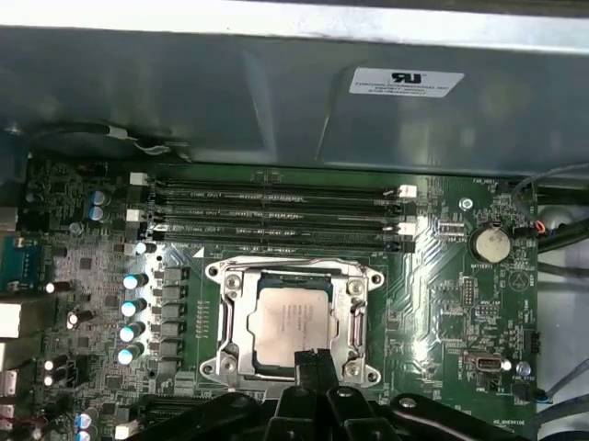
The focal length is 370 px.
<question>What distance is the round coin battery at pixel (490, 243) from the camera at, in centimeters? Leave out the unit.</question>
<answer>20.8</answer>
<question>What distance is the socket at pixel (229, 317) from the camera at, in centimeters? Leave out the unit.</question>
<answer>20.5</answer>
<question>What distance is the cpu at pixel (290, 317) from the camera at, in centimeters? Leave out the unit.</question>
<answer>20.2</answer>
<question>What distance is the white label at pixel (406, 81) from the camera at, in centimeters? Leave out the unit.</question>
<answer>10.5</answer>
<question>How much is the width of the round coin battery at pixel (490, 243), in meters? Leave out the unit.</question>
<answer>0.023</answer>
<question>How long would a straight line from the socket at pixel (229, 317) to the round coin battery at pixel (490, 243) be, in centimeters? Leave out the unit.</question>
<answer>15.4</answer>
